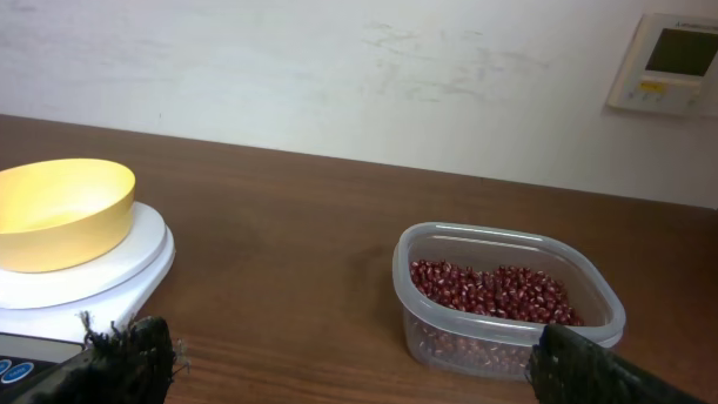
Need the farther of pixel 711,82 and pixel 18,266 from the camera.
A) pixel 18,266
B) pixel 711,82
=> B)
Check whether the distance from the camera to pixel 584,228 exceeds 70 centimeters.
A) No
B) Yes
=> A)
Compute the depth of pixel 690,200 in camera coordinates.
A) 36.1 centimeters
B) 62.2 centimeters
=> B)
